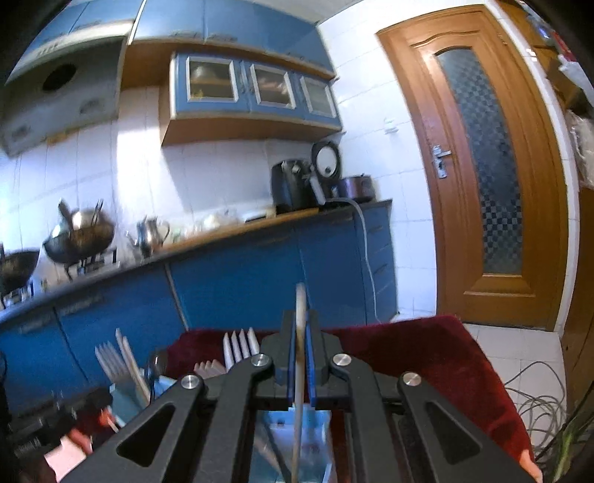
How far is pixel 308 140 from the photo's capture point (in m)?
1.49

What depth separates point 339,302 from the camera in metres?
1.03

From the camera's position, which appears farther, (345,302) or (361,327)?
(345,302)

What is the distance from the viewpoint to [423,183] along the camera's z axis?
43.60 inches

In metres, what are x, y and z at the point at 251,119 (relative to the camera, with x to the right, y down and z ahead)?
(-0.225, -0.675, 0.945)

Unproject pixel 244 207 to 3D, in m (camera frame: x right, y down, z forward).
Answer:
(-0.305, -0.286, 1.250)

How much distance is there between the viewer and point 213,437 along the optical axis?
4.4 centimetres

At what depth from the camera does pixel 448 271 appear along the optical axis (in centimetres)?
110.9

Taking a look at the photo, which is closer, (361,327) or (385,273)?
(361,327)

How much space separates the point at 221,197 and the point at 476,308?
5.229ft

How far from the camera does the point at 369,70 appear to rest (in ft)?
3.44

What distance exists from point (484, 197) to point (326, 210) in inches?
33.63

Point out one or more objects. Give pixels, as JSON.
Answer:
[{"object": "wooden chopstick", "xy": [300, 297]}, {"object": "holder", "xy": [316, 438]}]

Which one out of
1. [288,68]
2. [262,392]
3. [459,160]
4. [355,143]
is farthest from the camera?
[355,143]

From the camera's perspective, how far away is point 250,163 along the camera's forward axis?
1260 millimetres

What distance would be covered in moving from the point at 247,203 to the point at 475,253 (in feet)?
4.34

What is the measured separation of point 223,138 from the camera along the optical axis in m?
1.10

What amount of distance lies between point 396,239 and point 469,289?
566 millimetres
